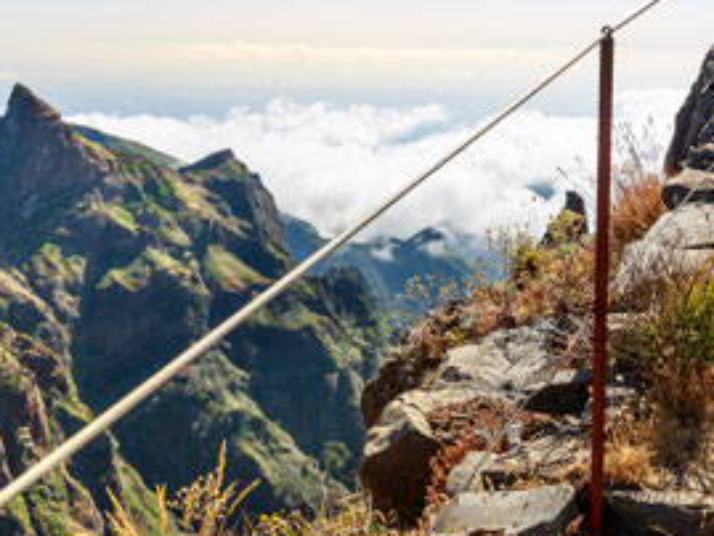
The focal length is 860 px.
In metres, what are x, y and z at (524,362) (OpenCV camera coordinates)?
(1.15, 0.64, 5.85)

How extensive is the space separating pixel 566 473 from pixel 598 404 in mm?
670

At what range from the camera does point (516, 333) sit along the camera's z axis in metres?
6.34

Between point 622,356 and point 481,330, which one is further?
point 481,330

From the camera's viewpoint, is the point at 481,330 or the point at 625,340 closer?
the point at 625,340

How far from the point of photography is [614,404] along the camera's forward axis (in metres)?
4.23

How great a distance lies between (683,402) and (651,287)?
3.00 ft

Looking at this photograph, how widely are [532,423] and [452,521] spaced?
40.9 inches

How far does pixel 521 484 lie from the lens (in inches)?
156

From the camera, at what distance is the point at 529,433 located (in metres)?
4.54

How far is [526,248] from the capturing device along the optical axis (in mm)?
7662

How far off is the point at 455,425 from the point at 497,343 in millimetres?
965

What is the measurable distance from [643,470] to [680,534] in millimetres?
321

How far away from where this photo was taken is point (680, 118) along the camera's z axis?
36.5 feet

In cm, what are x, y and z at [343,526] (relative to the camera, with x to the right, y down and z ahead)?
(-4, 137, 479)

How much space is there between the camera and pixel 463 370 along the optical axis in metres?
6.18

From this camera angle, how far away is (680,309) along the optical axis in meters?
4.27

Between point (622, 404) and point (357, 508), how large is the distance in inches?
70.3

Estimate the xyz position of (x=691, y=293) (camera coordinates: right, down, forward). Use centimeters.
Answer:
(174, 14, 431)

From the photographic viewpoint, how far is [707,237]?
5322mm
